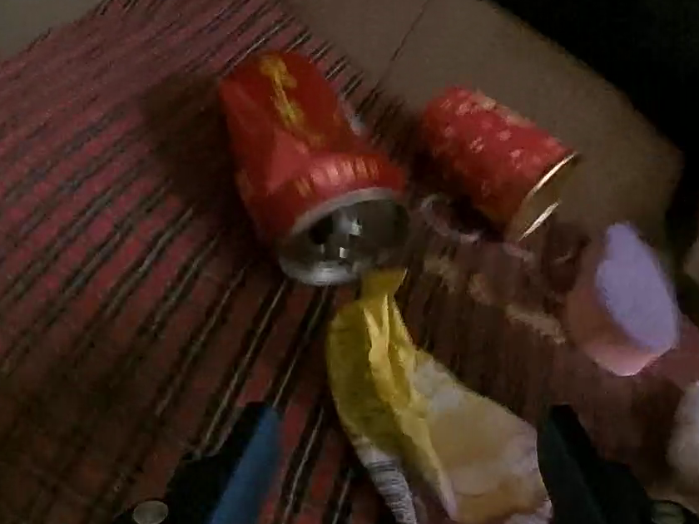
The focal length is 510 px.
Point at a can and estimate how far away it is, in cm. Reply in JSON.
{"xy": [324, 197], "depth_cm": 16.1}
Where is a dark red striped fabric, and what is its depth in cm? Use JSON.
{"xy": [32, 302], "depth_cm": 13.7}
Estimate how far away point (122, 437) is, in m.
0.13
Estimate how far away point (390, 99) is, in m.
0.33
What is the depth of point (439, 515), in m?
0.14
